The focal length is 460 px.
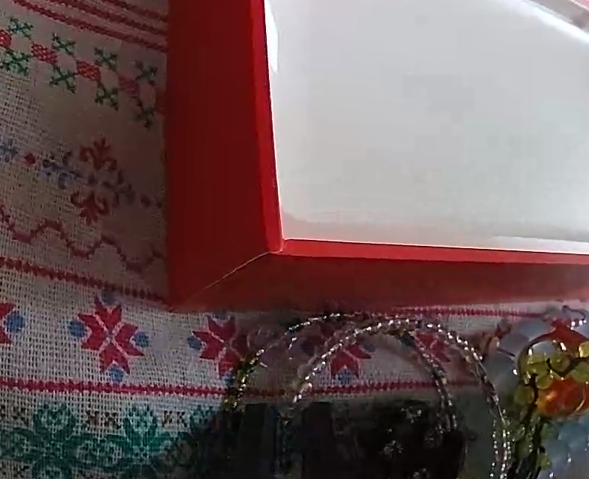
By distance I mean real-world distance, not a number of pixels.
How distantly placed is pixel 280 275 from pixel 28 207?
0.169ft

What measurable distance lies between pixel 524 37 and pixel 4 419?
15.4cm

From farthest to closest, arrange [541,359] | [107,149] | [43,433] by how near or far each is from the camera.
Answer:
[541,359], [107,149], [43,433]

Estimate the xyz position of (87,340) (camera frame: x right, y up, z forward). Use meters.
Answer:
(-0.040, -0.019, 0.098)

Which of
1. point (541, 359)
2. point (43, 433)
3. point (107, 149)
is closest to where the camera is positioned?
point (43, 433)

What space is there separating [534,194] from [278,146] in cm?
6.5

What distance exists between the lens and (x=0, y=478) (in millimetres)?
85

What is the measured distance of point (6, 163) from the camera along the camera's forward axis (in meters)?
0.094

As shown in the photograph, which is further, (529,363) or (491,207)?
(529,363)

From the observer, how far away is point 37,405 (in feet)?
0.293

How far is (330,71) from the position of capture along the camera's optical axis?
106mm

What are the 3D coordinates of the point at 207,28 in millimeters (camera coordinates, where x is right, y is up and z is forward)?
(-16, 40, 98)

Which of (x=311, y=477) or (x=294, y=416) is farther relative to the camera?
(x=294, y=416)

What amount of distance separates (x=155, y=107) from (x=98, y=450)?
0.077 meters

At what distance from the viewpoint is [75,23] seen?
116 mm

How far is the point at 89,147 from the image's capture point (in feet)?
0.357

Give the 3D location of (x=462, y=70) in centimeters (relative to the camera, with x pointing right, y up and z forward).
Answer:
(4.0, 4.0, 12.2)

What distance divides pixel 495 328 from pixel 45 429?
123mm

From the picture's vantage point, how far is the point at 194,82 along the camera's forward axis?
0.103 m

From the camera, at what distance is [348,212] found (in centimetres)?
10.0

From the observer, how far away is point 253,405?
0.113 m

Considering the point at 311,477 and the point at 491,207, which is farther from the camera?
the point at 491,207

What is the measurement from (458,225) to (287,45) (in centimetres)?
5.0
